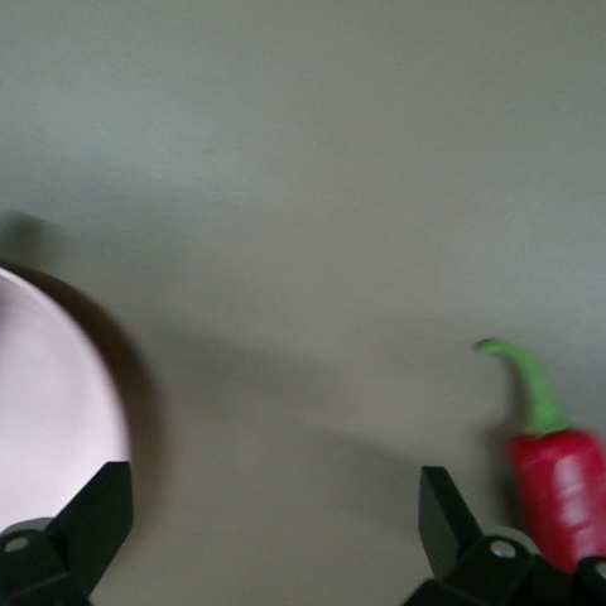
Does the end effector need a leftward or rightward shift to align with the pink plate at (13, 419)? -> left
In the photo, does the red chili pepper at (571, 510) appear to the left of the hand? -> nope
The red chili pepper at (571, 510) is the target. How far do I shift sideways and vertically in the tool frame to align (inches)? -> right: 5.0 inches; down: 1.2 inches
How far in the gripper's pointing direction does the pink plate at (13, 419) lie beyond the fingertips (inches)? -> roughly 4.2 inches
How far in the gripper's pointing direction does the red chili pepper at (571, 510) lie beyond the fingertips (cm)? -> roughly 4.6 centimeters
